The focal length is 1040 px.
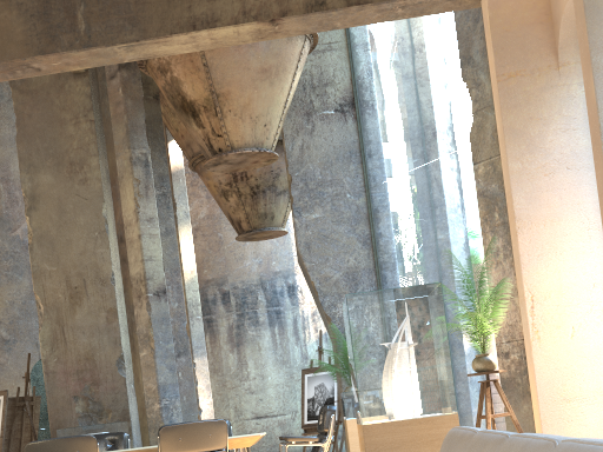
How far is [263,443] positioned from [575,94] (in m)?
13.9

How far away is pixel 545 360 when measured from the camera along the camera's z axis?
6501 mm

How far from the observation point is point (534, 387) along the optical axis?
6526 mm

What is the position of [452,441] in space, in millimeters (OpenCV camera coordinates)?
(504, 711, 3410)

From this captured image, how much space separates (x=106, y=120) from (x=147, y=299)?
393 inches

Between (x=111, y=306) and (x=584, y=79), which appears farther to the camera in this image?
(x=111, y=306)

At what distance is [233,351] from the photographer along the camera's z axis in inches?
781

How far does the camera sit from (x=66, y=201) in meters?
13.8

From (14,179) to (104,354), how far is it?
28.4 ft

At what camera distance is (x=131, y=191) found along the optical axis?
12.9 meters

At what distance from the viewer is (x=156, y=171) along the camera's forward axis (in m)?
14.9

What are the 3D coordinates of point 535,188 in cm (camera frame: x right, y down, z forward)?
(144, -21, 669)

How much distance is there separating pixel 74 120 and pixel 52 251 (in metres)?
1.76

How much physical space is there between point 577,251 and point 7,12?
12.9ft

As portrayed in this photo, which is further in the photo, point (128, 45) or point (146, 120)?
point (146, 120)

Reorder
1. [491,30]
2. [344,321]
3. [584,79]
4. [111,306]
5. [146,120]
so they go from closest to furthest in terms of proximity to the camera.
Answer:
[584,79] → [491,30] → [344,321] → [111,306] → [146,120]

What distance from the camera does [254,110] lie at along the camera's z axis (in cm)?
1122

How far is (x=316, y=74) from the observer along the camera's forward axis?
13.5 metres

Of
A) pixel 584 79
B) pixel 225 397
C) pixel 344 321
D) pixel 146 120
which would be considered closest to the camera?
pixel 584 79

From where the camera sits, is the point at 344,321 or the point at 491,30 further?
the point at 344,321

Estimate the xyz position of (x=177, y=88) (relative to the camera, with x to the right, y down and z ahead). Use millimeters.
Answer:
(-1328, -1436, 11324)

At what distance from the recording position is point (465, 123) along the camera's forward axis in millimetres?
16066

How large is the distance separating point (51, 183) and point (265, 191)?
340 cm
